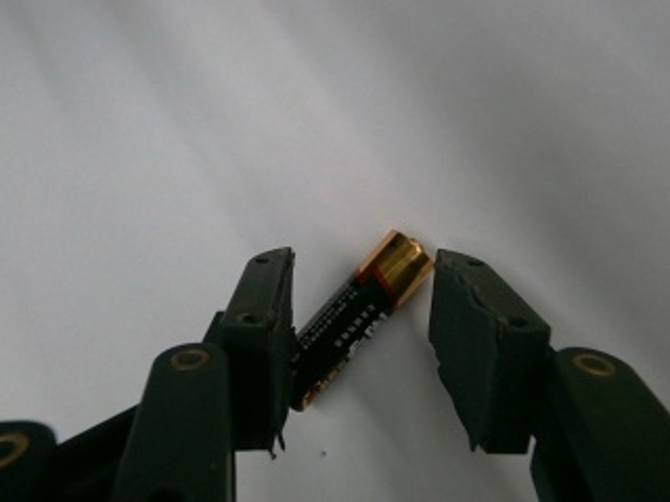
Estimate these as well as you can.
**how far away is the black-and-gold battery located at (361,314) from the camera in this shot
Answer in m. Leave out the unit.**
0.107

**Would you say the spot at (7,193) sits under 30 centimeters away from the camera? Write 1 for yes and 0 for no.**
1

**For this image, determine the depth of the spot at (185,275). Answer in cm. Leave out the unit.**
13.2

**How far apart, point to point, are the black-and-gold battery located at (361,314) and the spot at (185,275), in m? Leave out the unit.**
0.056

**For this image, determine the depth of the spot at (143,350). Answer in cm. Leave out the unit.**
12.9

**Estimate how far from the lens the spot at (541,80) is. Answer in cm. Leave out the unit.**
12.6

